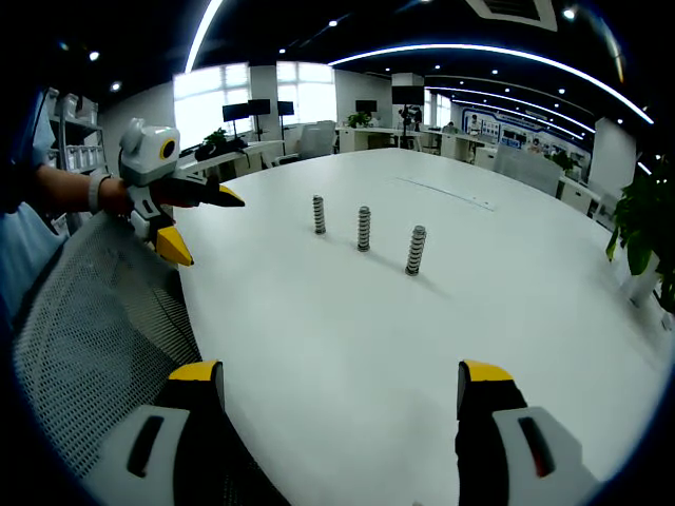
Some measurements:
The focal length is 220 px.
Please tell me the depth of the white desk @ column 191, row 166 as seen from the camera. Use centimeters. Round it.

155 cm

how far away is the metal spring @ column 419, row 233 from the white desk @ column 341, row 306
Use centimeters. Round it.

11 cm

